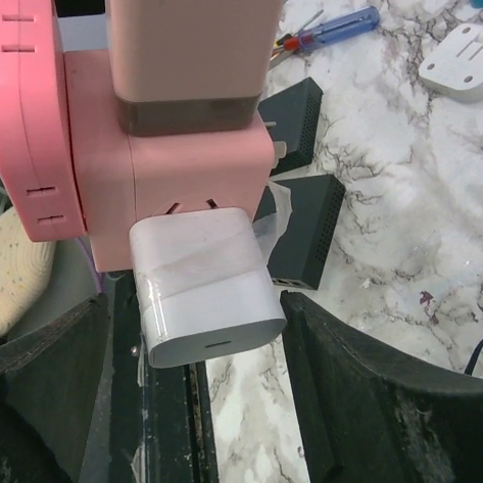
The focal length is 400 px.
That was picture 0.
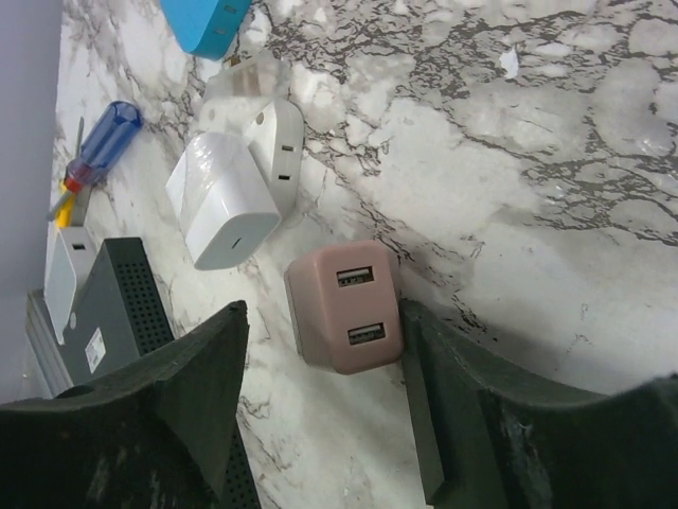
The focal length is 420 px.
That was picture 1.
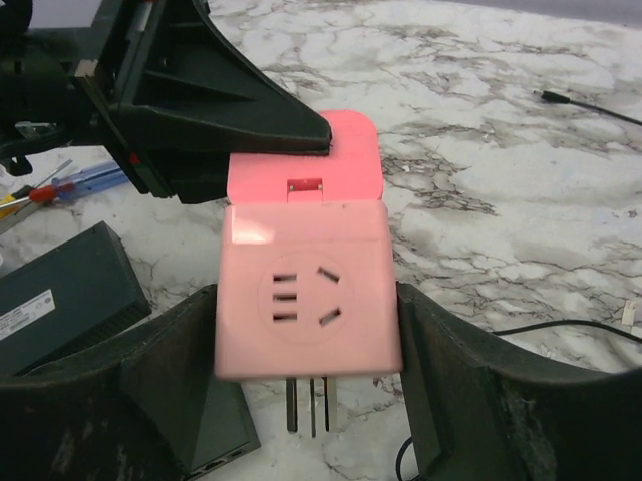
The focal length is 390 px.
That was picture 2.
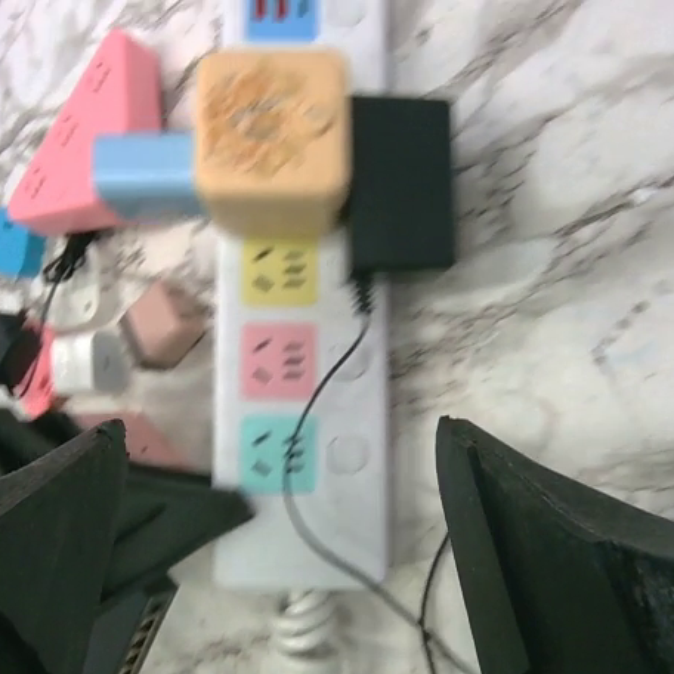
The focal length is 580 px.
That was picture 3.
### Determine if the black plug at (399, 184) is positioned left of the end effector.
nope

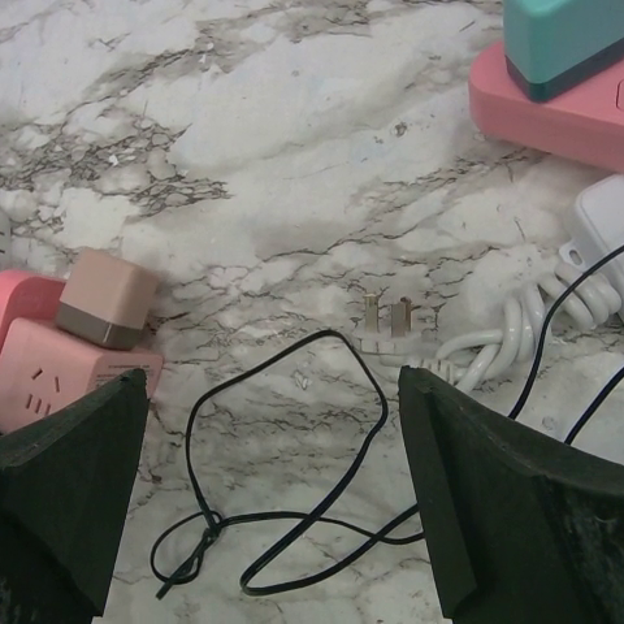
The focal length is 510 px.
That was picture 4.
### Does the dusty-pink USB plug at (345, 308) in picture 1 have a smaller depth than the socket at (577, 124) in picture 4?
yep

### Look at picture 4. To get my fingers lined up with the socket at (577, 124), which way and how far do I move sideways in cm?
11.8cm right

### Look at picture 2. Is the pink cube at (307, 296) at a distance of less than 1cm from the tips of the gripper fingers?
nope

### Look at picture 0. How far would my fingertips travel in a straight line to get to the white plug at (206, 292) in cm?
roughly 3.9cm

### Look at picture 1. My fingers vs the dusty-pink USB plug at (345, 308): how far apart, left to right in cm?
0.7cm right

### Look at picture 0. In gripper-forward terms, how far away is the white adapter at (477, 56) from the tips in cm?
roughly 22.6cm

